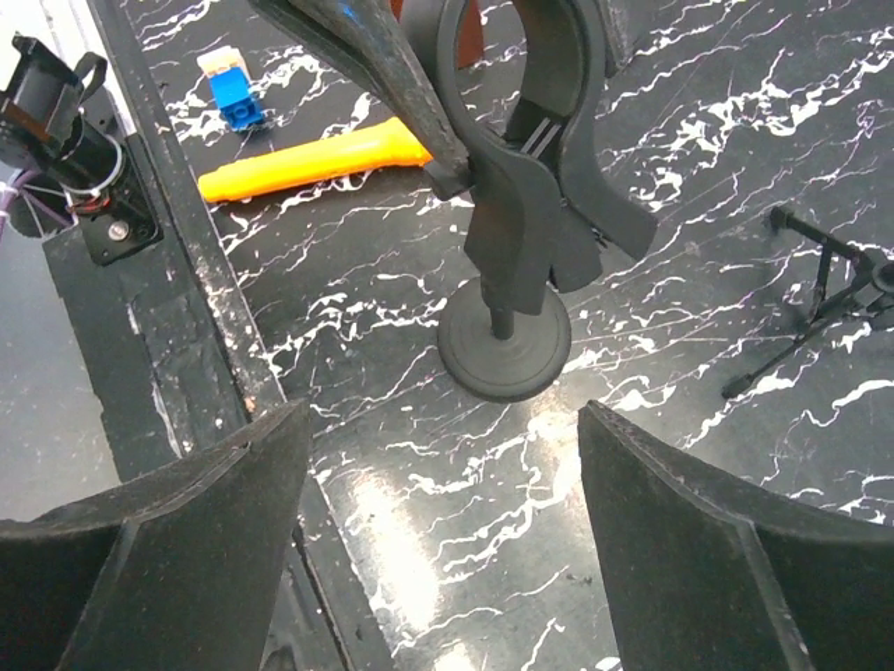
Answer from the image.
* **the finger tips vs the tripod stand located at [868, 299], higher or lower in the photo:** lower
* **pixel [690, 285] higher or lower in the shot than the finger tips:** higher
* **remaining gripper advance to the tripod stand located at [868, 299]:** 16 centimetres
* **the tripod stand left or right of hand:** right
